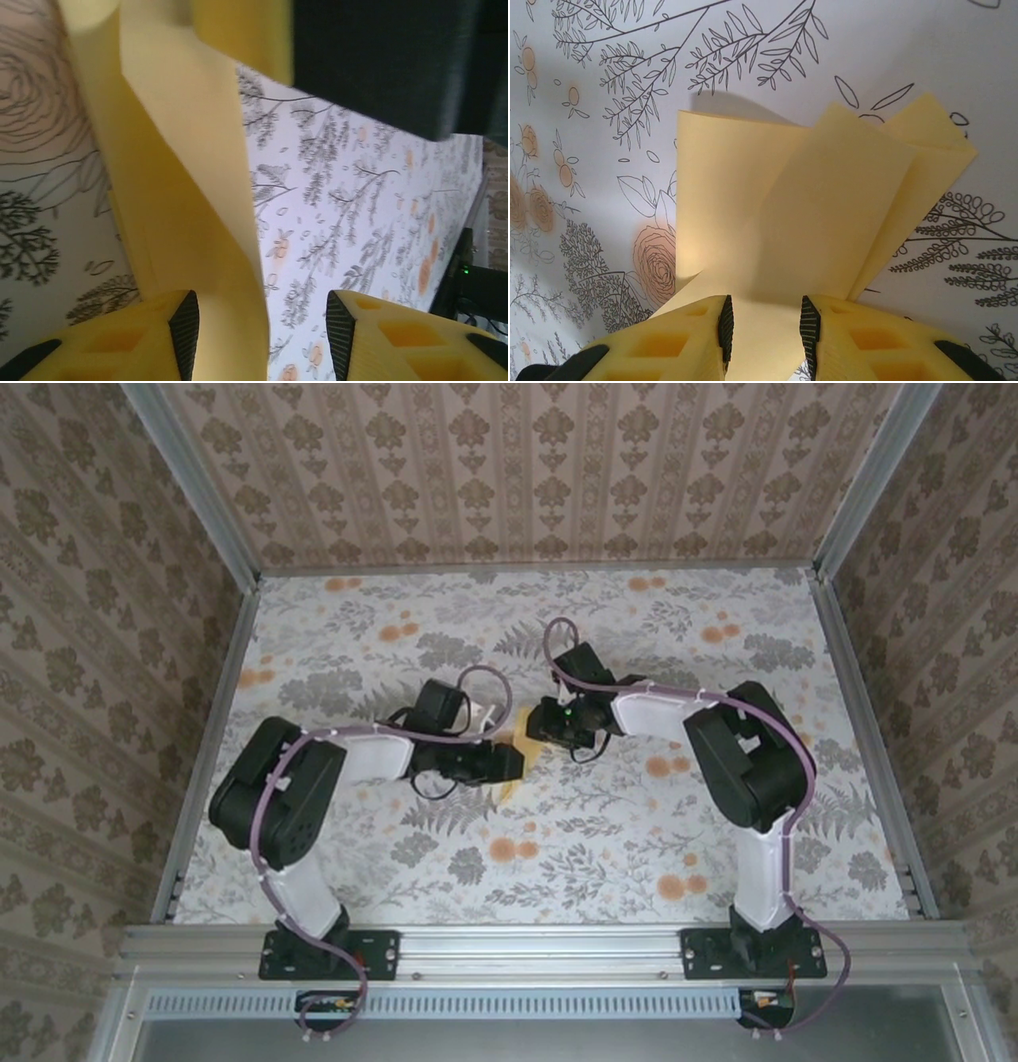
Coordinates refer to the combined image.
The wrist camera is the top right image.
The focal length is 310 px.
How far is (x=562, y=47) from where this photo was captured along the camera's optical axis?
0.449 feet

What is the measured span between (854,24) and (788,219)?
0.052 metres

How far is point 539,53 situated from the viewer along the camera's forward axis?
0.148 meters

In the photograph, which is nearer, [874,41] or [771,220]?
[874,41]

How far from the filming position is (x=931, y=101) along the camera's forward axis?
0.066m

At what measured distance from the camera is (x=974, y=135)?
0.207ft

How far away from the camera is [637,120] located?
119mm

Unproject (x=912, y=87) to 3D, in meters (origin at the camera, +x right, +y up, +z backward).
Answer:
(0.032, 0.022, -0.067)

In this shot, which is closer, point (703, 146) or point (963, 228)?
point (963, 228)

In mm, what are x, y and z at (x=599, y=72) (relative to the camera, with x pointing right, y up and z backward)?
(-69, 48, -126)

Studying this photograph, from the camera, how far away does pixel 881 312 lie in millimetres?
76

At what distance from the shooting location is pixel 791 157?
86 millimetres

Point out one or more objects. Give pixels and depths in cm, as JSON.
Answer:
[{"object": "folded layers", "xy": [811, 206], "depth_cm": 8.5}]

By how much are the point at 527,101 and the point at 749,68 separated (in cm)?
14.6

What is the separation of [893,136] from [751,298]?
6.6 cm

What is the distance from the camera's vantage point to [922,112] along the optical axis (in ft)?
0.222

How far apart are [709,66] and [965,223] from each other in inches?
3.20

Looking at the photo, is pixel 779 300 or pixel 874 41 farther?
pixel 779 300
